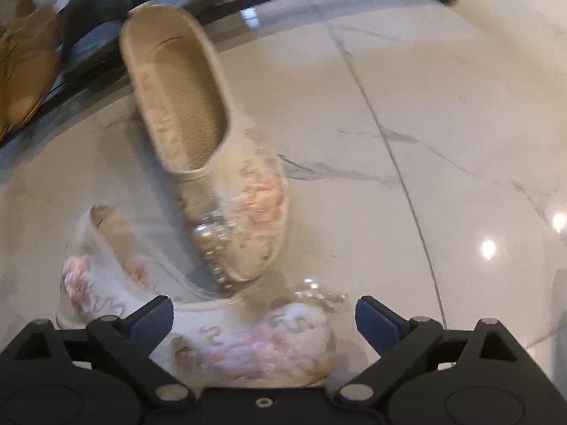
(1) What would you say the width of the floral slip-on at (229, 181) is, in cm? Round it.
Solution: 7
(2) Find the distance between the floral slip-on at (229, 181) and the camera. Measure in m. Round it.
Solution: 0.20
